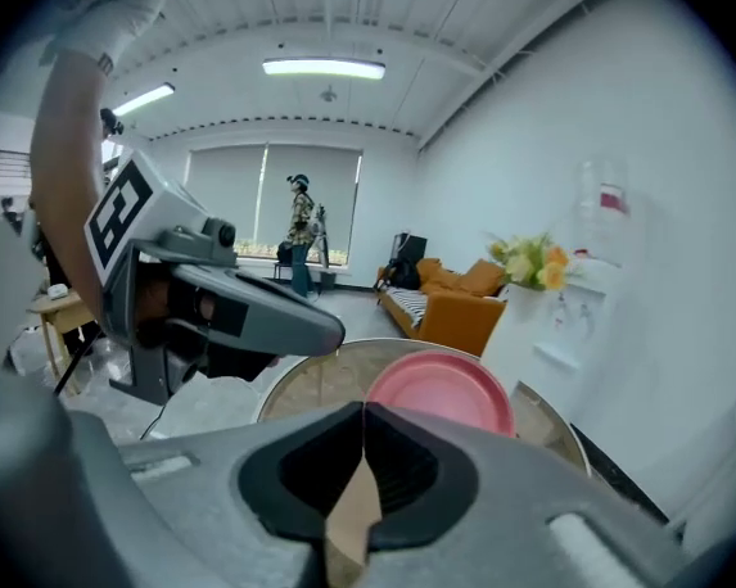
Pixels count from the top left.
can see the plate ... true
